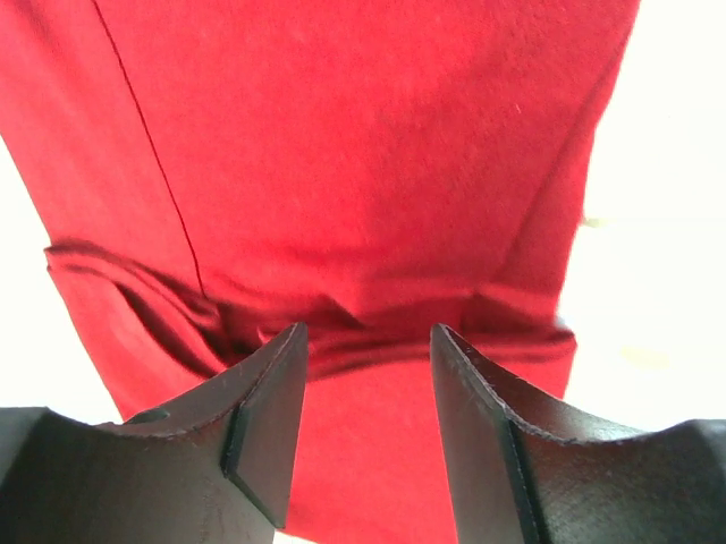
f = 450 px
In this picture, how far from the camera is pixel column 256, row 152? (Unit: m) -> 0.168 m.
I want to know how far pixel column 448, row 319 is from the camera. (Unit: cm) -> 17.9 cm.
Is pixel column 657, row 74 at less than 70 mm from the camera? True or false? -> False.
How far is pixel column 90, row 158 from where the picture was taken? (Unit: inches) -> 7.8 in.
